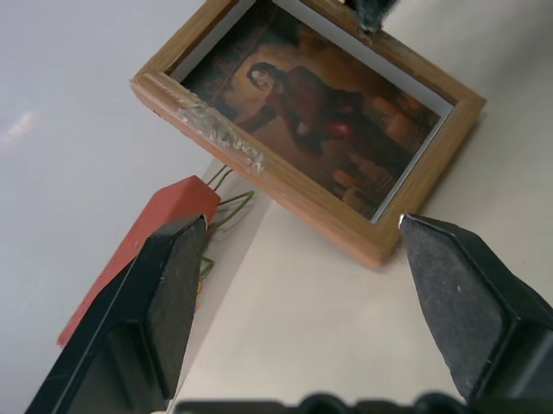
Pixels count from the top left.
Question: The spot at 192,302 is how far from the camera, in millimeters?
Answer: Roughly 88 millimeters.

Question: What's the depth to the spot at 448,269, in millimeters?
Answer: Roughly 78 millimeters.

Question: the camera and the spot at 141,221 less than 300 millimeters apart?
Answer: No.

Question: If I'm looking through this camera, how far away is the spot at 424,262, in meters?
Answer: Roughly 0.091 meters.

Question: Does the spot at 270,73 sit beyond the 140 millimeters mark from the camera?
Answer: Yes.

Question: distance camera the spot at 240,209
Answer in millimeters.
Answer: Roughly 405 millimeters.

